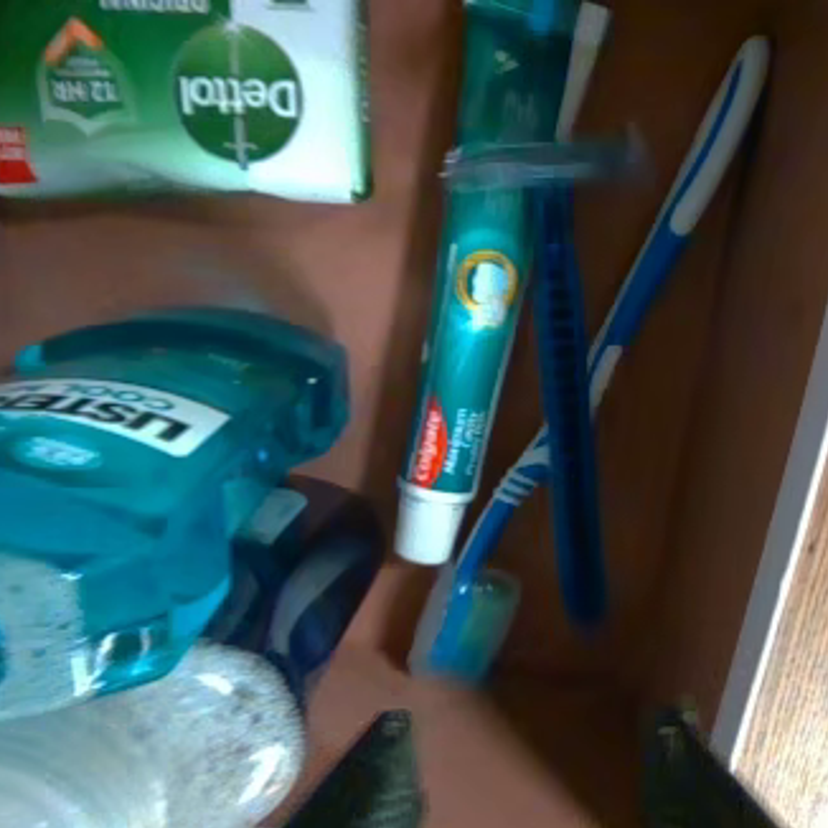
left or right to line up w/ the green Dettol soap box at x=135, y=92?
Left
left or right to line up w/ the blue toothbrush at x=473, y=593?
Left
Determine the lateral and vertical displacement of the end effector required to align it with the teal toothpaste tube at x=501, y=115 in the gripper's own frame. (in centimetres)
0.8 cm left, then 6.0 cm up
What is the remaining forward travel for the fingers to reach the teal toothpaste tube at x=501, y=115, in centimetres?
13.9 cm
Tell me how much farther the gripper must advance to line up with the green Dettol soap box. (in centimetres)
12.4 cm
